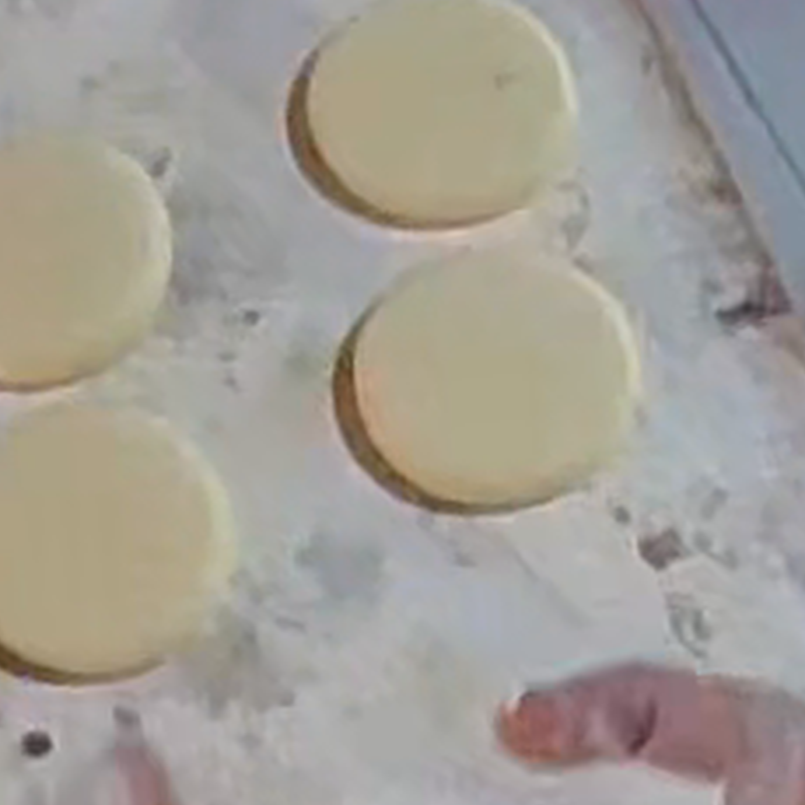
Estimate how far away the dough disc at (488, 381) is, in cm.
51.1
